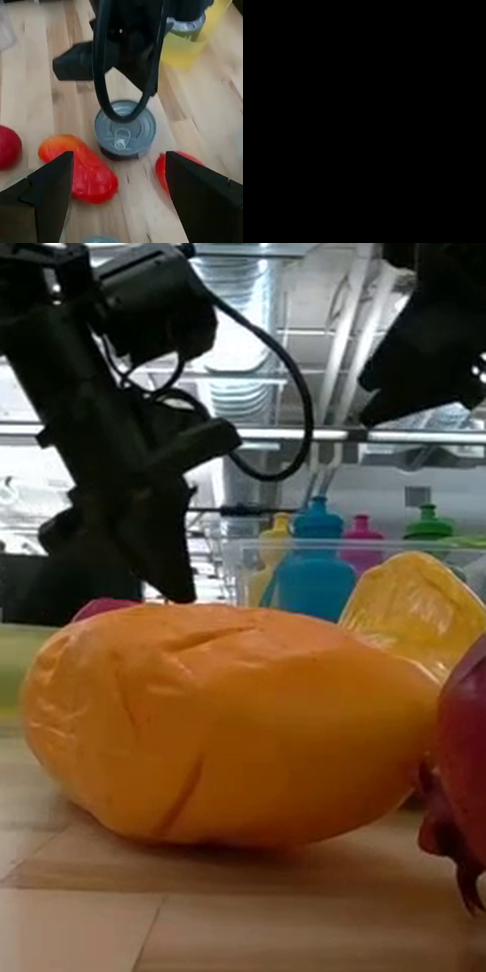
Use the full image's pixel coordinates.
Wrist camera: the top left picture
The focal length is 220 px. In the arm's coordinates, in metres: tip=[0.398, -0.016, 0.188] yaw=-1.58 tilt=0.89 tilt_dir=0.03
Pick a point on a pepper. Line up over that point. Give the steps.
Pepper: pixel (81, 171)
Going straight down, the gripper lands at: (115, 216)
Gap right in the image ≈ -0.038 m
Gap up in the image ≈ 0.044 m
Image right, in the arm's axes = (cos(yaw), sin(yaw)) = (cos(-1.58), sin(-1.58)) = (-0.009, -1.000)
Image up, in the arm's axes = (-sin(yaw), cos(yaw)) = (1.000, -0.009)
Move = gap right × image right + gap up × image up = -0.038 × (-0.009, -1.000) + 0.044 × (1.000, -0.009) = (0.044, 0.038) m
New position = tip + move = (0.398, -0.016) + (0.044, 0.038) = (0.442, 0.022) m
Length of the move = √(0.044² + 0.038²) = 0.058 m
Lined up before moving (within 0.02 m)? 0.058 ≥ 0.02, so no
